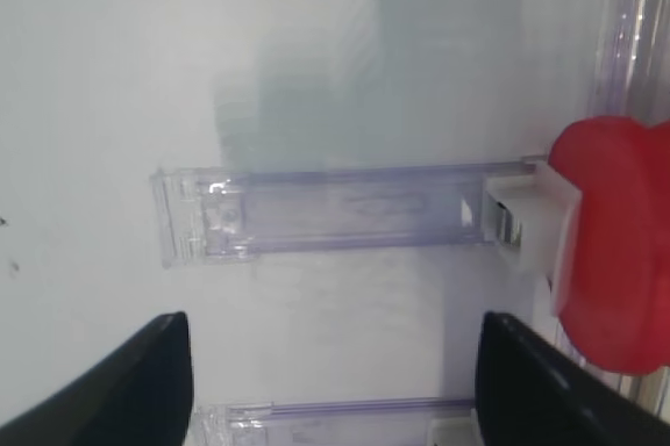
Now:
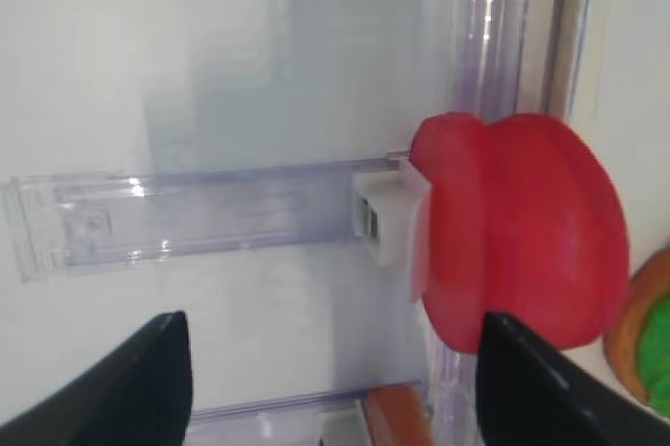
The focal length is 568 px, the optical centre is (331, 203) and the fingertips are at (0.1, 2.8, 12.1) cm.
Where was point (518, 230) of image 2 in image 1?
out of view
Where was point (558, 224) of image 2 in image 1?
out of view
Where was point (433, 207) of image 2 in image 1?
[581, 214]
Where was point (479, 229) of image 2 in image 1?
[645, 241]
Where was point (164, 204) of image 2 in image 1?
[292, 201]
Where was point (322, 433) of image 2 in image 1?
[436, 439]
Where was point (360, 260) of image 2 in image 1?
[482, 265]
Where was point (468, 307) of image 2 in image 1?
[624, 325]
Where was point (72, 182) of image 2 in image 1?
[212, 176]
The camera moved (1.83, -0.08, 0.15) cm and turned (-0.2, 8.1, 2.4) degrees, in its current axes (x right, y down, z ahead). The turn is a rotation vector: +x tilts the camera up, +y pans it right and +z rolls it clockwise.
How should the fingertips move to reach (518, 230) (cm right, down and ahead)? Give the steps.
In image 1: out of view, so can't triangulate
Depth: about 16.2 cm
Right of the camera = (x - centre x) * depth / focal length = (518 - 331) * 16.2 / 568 = 5.3 cm
Down from the camera = (y - centre y) * depth / focal length = (230 - 203) * 16.2 / 568 = 0.8 cm
Offset = (right, down, depth) - fingertips = (5.3, 0.8, 16.2) - (0.1, 2.8, 12.1) = (5.2, -2.0, 4.1) cm
Between the fingers? no
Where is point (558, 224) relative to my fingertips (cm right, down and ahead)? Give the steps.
In image 1: out of view, so can't triangulate
Depth: about 16.2 cm
Right of the camera = (x - centre x) * depth / focal length = (558 - 331) * 16.2 / 568 = 6.5 cm
Down from the camera = (y - centre y) * depth / focal length = (224 - 203) * 16.2 / 568 = 0.6 cm
Offset = (right, down, depth) - fingertips = (6.5, 0.6, 16.2) - (0.1, 2.8, 12.1) = (6.4, -2.2, 4.1) cm
Between the fingers? no
